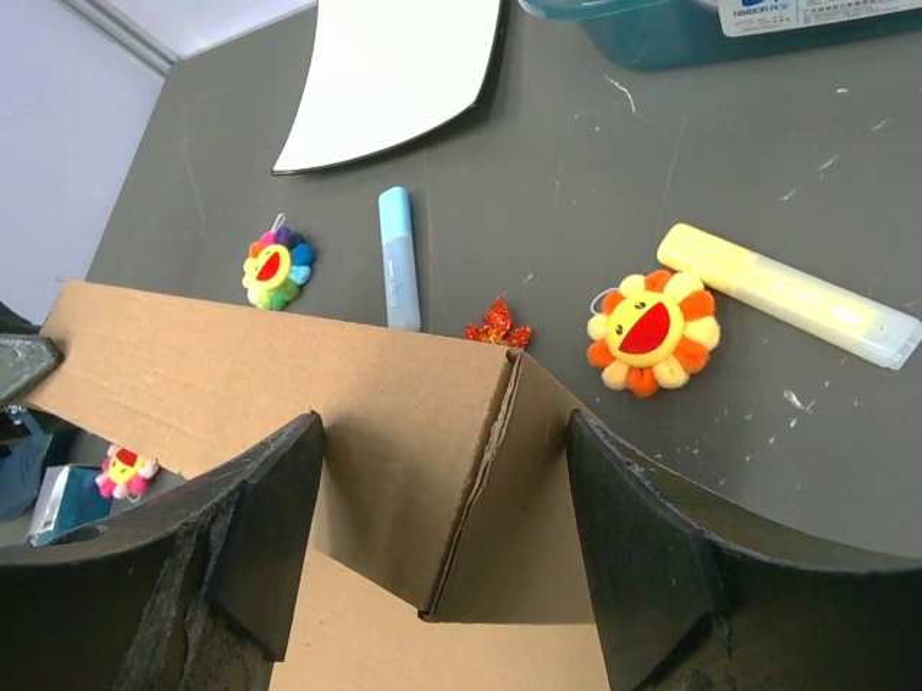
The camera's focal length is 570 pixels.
Q: After rotating the picture a whole turn, is the rainbow flower toy seen at (277, 267) on the left or right of the sunflower toy seen at (654, 334)?
A: Left.
Q: Moving the blue marker seen at (401, 295) only sideways to close the gap with the sunflower toy seen at (654, 334), does it go left or right?
A: Right.
Q: Under the convention that brightness falls off with distance from the lens in a depth image, which object shows up more brightly, the rainbow flower toy seen at (277, 267) or the sunflower toy seen at (654, 334)?
A: The sunflower toy.
